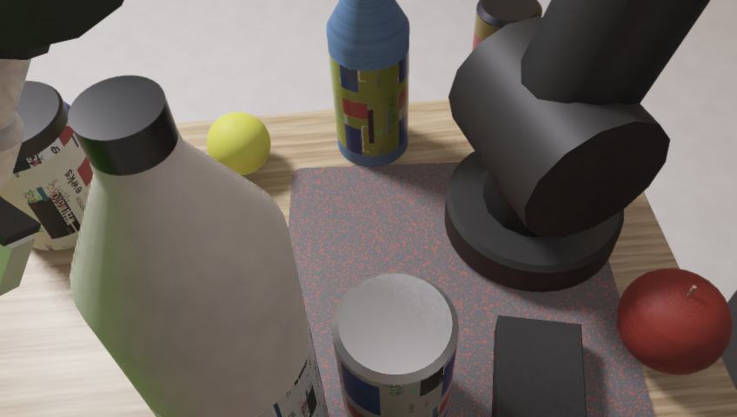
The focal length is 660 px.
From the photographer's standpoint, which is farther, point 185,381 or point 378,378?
point 378,378

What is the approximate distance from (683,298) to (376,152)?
10.95 inches

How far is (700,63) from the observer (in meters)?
1.887

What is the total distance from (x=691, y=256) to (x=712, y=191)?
0.708 ft

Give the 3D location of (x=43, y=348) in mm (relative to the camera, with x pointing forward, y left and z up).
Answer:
(505, 248, -107)

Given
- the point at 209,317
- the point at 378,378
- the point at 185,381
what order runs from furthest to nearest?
the point at 378,378 → the point at 185,381 → the point at 209,317

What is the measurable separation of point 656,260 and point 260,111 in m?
1.432

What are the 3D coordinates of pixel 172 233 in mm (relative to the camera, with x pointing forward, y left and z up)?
(224, 66, -8)

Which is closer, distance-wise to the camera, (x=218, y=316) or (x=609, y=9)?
(x=218, y=316)

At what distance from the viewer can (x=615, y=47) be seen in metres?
0.385

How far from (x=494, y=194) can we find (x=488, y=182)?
0.012 meters

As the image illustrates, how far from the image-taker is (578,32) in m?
0.392

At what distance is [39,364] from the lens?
0.497 metres

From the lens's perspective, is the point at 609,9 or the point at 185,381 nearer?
the point at 185,381

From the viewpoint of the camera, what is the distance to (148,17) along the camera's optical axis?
2128mm

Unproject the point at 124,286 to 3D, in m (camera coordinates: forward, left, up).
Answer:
(0.231, 0.085, -0.027)

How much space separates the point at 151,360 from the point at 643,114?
1.067 ft

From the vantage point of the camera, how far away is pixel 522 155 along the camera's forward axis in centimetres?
42.4

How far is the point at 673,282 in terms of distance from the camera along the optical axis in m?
0.443

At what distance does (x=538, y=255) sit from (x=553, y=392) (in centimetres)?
10.4

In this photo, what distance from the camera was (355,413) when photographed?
1.381 feet

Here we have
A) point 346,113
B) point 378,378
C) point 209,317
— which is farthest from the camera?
point 346,113

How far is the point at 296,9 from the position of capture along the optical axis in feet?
6.971
